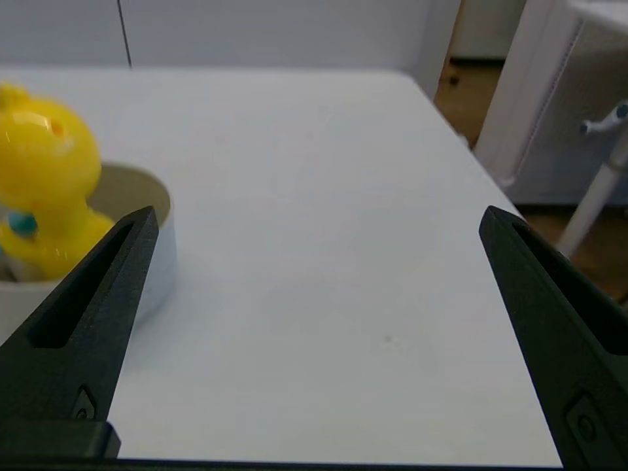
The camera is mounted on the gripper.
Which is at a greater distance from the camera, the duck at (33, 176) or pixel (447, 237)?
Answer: pixel (447, 237)
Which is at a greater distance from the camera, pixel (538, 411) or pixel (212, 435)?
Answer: pixel (538, 411)
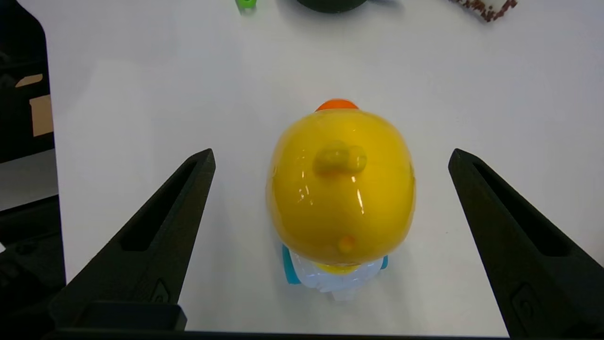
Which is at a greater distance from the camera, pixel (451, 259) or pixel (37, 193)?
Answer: pixel (37, 193)
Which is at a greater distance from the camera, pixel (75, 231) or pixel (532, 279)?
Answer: pixel (75, 231)
